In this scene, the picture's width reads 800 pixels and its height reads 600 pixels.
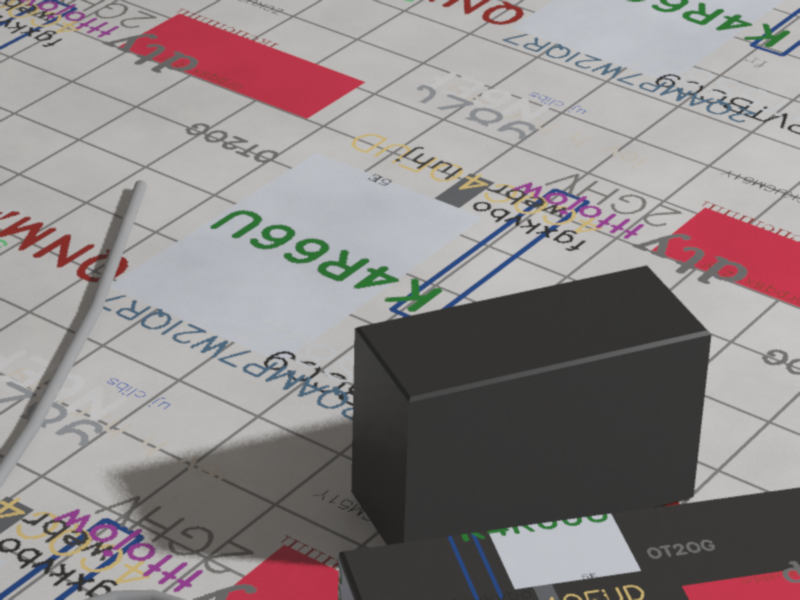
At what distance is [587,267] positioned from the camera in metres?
0.919

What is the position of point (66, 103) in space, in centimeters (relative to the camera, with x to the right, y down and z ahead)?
(-13.0, -7.7, 101.0)

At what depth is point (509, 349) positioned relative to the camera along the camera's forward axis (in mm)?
762

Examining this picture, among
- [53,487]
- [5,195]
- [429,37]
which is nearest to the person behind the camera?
[53,487]

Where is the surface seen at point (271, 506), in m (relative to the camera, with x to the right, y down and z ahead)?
(-0.040, 0.064, 0.798)

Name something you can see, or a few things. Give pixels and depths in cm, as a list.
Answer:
- block [528,408]: 75.9 cm

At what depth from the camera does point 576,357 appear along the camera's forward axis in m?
0.759

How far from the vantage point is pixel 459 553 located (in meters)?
0.506

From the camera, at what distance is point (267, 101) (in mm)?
1015

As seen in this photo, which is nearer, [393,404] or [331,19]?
[393,404]

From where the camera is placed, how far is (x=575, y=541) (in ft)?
1.673

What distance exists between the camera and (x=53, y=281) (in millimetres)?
902

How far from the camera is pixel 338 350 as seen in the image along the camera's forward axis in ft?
2.858

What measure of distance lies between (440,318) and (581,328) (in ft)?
0.138

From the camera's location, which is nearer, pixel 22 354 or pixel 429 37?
pixel 22 354

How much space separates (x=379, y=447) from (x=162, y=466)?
0.081 meters

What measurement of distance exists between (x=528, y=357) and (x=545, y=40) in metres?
0.332

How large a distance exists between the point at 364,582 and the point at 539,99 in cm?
54.5
